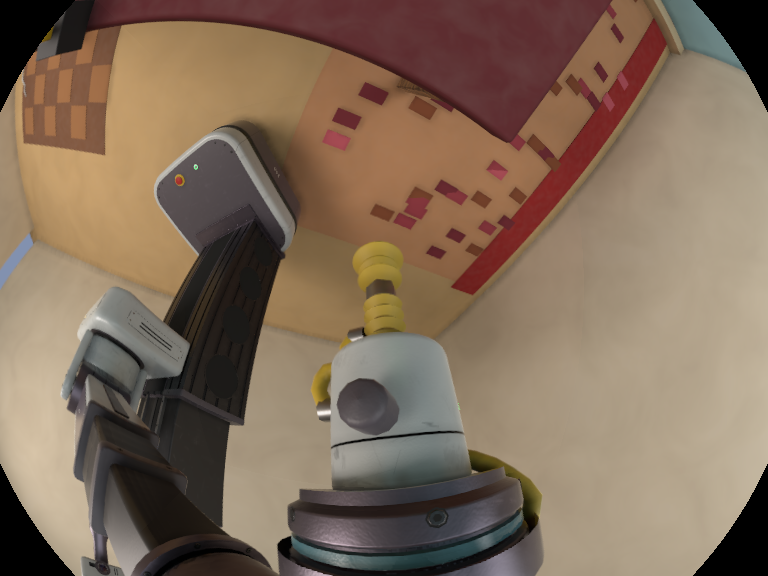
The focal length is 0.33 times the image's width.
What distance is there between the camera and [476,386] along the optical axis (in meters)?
1.449

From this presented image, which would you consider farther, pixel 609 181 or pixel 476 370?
pixel 476 370

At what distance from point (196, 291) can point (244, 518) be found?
1226 millimetres

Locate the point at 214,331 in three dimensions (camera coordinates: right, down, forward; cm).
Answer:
(-42.2, 10.8, 53.0)

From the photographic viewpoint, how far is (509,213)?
1.192 meters

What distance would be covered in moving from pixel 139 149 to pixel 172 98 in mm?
333

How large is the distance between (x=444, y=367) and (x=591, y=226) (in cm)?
143.5

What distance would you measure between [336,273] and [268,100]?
955 mm

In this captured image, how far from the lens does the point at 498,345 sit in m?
1.398

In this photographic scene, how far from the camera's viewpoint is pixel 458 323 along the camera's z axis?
70.45 inches

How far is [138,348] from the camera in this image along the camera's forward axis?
32.4 centimetres

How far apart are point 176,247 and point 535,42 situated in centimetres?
170.5

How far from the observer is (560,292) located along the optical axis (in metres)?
1.102

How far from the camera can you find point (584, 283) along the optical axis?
97.9 cm

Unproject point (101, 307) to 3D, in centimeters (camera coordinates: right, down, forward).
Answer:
(-54.1, 3.7, 26.7)

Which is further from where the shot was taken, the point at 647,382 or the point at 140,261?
the point at 140,261

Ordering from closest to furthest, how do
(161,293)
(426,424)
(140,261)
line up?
(426,424) < (140,261) < (161,293)

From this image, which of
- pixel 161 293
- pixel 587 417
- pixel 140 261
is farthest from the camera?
pixel 161 293

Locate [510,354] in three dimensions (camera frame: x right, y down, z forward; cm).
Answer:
(72.2, 38.0, 129.7)

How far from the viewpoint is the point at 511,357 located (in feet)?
4.212

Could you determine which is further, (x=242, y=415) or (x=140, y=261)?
(x=140, y=261)

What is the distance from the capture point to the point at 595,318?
0.884 m

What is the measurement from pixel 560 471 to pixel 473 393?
0.760 metres
